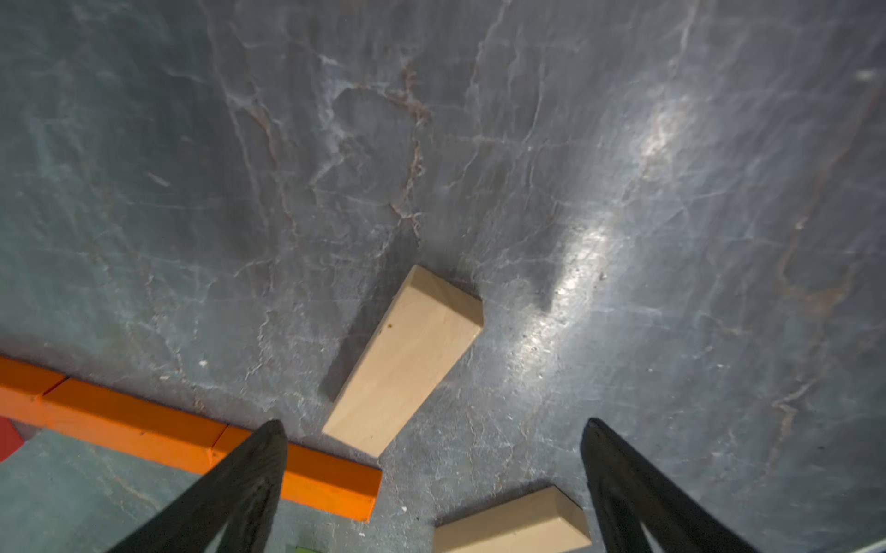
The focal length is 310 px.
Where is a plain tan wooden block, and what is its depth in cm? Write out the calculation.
Pixel: (432, 323)
Edge pixels: (367, 346), (435, 386)
Size in the image = √((435 - 367)² + (386 - 346)²) = 79 px
Actual size ≈ 3.0 cm
Depth = focal length · actual size / size in the image = 310 · 3.0 / 79 = 11.8 cm
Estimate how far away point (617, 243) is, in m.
0.102
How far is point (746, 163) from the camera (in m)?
0.088
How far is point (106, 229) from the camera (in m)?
0.124
